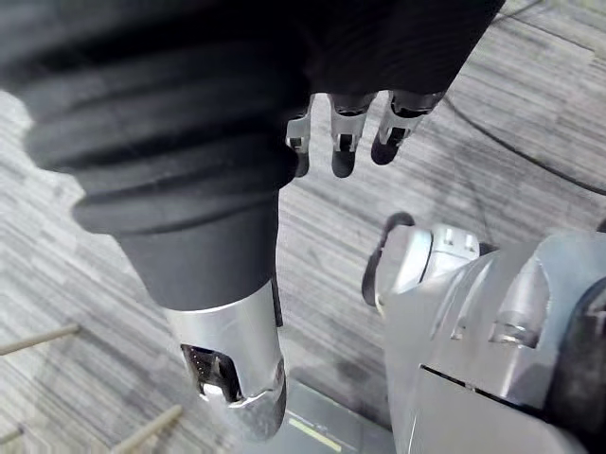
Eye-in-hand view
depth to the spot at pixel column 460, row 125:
54.8cm.
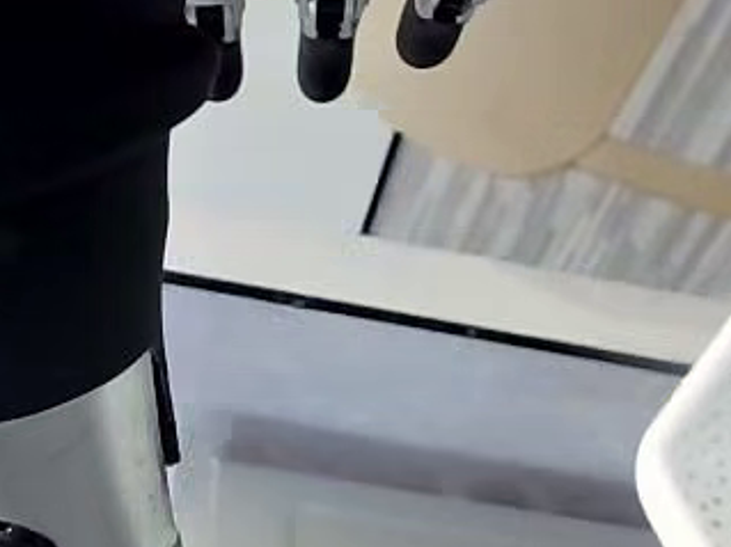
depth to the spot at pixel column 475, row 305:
54.5cm.
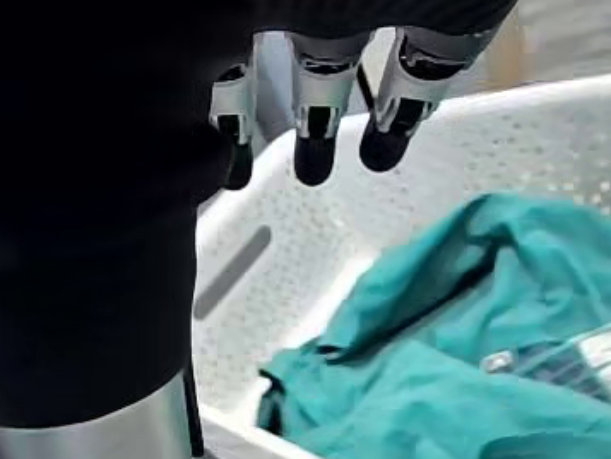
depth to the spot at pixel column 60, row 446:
5.6cm.
